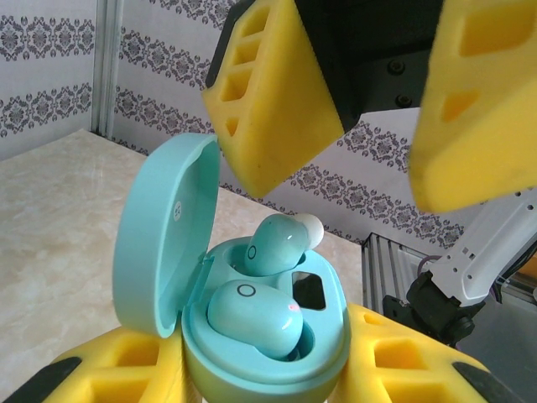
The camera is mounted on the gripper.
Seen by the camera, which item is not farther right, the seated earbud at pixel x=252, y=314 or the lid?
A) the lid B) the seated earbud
A
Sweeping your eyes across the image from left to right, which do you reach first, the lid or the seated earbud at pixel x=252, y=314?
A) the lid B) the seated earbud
A
